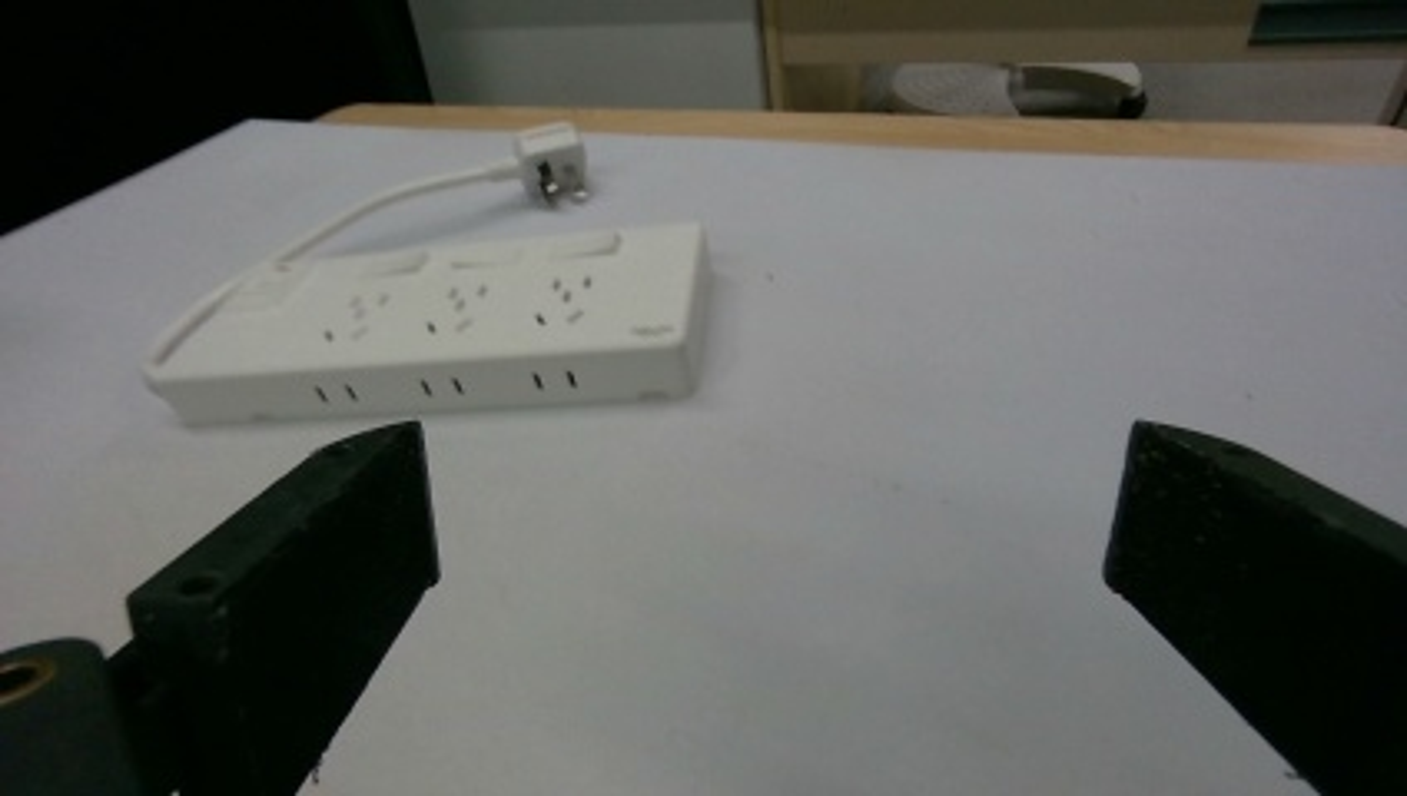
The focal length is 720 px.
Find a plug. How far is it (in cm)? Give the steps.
Position in the image: (549, 147)
Endpoints: (550, 124), (550, 200)
Size in pixels = 200 - 124 = 76 px
True size ≈ 4.0 cm
Depth = focal length * true size / size in pixels = 720 * 4.0 / 76 = 37.9 cm
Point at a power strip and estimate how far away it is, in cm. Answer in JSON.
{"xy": [539, 323], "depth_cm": 26.5}
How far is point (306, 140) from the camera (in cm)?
56.0
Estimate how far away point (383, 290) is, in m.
0.30
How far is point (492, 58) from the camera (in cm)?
169.1
